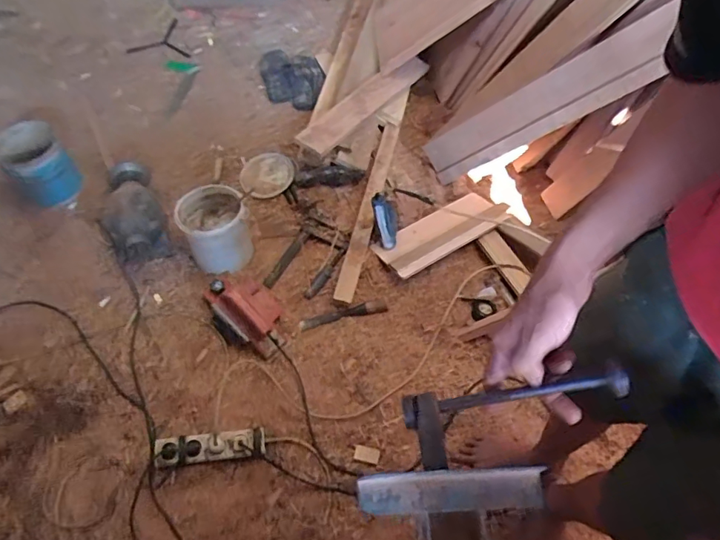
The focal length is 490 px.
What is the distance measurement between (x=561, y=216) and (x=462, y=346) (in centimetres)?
62.8

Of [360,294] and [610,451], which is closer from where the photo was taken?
[610,451]

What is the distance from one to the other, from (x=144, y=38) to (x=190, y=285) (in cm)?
148.7

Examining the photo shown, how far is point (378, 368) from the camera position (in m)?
1.34

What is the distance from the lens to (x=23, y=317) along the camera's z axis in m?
1.46

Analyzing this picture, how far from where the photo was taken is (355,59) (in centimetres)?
197.9

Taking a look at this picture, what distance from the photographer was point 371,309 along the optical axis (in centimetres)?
145.8

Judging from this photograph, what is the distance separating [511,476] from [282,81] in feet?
6.68

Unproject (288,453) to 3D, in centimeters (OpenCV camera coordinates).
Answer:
(-18.0, 45.9, 123.5)

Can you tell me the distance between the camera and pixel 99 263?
1.58 m

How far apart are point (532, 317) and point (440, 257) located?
1.07 metres

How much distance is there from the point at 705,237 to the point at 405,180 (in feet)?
4.55

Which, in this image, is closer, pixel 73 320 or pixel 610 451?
pixel 610 451

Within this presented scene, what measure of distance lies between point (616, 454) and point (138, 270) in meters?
1.41

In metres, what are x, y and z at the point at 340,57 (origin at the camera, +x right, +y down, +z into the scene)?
(-0.083, -0.914, 2.125)

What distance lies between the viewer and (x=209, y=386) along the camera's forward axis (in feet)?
4.25

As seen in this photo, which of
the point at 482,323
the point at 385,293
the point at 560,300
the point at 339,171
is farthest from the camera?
the point at 339,171

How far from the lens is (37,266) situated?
1.54 metres

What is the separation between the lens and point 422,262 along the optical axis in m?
1.47

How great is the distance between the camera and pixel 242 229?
57.87 inches

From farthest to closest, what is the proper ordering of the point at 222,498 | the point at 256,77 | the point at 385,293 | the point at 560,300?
1. the point at 256,77
2. the point at 385,293
3. the point at 222,498
4. the point at 560,300

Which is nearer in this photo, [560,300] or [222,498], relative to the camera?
[560,300]

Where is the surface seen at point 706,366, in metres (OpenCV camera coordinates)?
(0.352, 0.098, 0.503)
